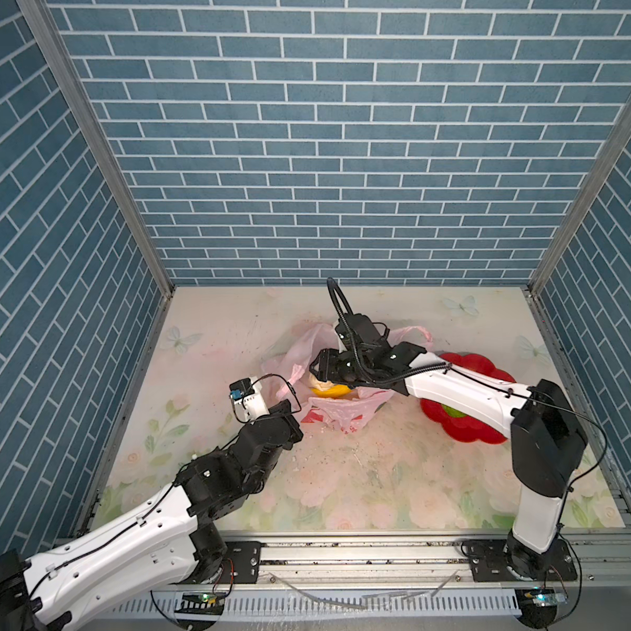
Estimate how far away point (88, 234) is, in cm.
88.3
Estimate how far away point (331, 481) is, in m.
0.86
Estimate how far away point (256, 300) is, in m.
1.21
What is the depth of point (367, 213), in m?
1.07
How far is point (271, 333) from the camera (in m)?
1.12
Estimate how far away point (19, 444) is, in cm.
68.8
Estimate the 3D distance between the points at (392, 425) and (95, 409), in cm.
70.3
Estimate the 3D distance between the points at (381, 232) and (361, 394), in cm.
48.7
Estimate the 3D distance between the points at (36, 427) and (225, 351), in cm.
45.2
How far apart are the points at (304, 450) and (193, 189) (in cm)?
71.8
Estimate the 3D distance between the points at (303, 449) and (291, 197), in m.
0.64
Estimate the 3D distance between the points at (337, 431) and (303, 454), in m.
0.11
